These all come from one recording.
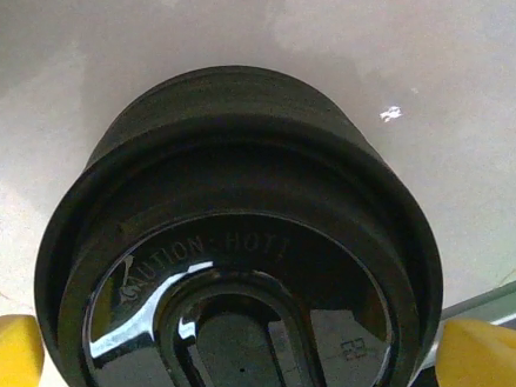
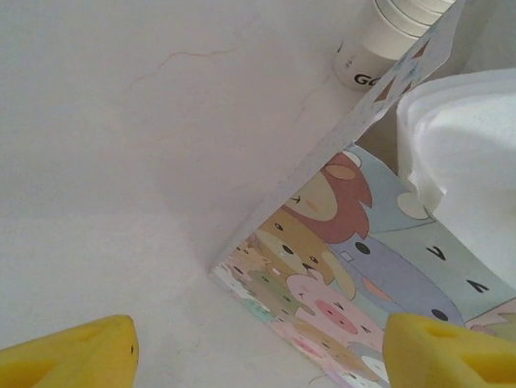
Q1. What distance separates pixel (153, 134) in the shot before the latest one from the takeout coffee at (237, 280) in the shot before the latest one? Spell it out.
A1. Three centimetres

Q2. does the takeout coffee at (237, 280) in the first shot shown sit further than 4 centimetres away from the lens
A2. Yes

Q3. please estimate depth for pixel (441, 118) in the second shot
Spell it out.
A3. Ten centimetres

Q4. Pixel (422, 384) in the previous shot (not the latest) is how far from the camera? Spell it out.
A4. Eighteen centimetres

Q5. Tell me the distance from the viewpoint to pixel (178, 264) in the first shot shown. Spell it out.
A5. Nine centimetres

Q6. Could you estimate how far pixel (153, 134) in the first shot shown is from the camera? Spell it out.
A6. Nine centimetres

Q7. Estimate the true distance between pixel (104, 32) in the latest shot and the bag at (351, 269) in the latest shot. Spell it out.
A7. Thirty-seven centimetres

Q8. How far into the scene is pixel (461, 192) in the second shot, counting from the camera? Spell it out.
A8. Eleven centimetres

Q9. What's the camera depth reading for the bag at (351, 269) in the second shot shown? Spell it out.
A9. Fifteen centimetres

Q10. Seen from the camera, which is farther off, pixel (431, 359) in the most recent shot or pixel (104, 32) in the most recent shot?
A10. Pixel (104, 32) in the most recent shot

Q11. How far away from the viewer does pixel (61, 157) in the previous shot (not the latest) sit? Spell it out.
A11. Thirteen centimetres

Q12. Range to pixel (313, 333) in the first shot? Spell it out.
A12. Nine centimetres

